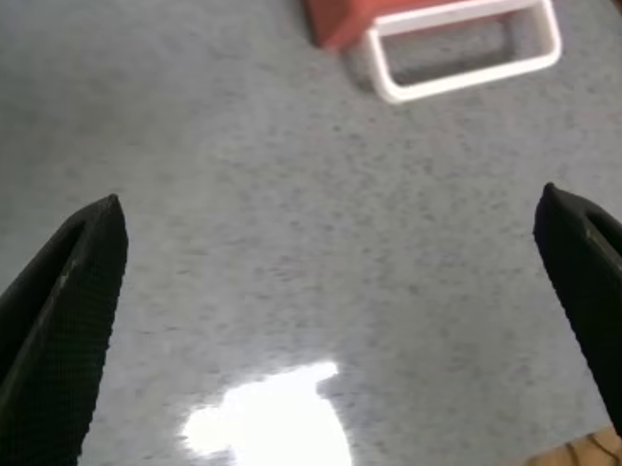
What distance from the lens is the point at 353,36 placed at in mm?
380

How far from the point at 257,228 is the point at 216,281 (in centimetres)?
4.6

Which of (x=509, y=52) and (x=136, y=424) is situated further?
(x=509, y=52)

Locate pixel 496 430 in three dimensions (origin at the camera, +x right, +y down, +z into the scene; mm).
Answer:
(144, 154, 436)

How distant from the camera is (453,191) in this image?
431 millimetres

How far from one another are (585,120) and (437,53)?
0.473ft

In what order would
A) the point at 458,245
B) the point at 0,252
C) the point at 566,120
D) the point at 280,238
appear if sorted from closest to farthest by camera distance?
the point at 0,252 → the point at 280,238 → the point at 458,245 → the point at 566,120

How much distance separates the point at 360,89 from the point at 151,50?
152 millimetres

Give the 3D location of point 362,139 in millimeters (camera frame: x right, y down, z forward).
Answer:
(38, -69, 411)

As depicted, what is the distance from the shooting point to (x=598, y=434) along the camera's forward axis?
520 mm

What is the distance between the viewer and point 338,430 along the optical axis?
39.8 cm

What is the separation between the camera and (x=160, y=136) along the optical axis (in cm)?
36.9

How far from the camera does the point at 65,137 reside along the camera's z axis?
0.351 meters

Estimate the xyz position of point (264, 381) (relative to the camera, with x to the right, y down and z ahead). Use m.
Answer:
(-0.032, 0.103, 0.383)

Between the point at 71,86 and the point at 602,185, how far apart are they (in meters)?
0.422

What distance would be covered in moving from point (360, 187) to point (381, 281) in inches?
2.80

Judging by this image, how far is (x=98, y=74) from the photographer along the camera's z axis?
35.9 centimetres

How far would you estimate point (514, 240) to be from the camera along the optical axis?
1.464ft

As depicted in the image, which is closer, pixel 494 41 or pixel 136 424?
pixel 136 424

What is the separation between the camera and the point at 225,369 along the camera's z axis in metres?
0.376

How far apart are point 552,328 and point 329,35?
0.952 ft

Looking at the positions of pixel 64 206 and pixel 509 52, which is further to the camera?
pixel 509 52

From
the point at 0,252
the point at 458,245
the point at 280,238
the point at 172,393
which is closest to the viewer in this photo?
the point at 0,252
